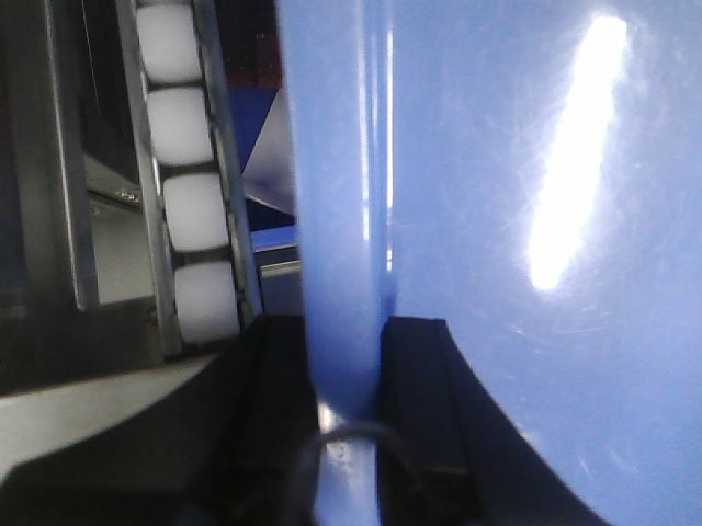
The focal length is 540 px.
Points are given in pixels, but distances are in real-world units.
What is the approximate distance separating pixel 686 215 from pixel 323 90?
0.12 m

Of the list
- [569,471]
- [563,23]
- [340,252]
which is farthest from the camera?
[569,471]

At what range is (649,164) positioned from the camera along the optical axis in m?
0.15

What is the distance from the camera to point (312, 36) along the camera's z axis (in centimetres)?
8.1

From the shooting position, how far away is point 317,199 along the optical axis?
8.9 centimetres

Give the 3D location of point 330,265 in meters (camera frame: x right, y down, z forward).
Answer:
(-0.001, 0.004, 0.091)

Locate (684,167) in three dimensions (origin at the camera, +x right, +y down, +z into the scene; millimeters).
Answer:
(94, -20, 148)

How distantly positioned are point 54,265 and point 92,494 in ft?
0.63

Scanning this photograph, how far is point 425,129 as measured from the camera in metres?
0.14

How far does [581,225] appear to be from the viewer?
0.15m

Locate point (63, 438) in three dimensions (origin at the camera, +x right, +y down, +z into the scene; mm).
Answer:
(-90, 65, 180)

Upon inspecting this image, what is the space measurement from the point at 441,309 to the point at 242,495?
0.314 ft

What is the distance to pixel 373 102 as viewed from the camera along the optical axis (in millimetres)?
85

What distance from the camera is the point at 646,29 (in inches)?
5.39

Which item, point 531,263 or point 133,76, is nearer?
point 531,263

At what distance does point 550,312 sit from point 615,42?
2.93 inches

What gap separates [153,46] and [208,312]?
0.11 meters

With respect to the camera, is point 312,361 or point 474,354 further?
point 474,354

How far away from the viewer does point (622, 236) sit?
153 millimetres

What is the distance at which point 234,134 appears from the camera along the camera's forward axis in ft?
0.72

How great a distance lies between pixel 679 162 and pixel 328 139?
0.369ft

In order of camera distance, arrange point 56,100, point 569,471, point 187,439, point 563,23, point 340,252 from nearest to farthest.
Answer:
point 187,439
point 340,252
point 563,23
point 569,471
point 56,100
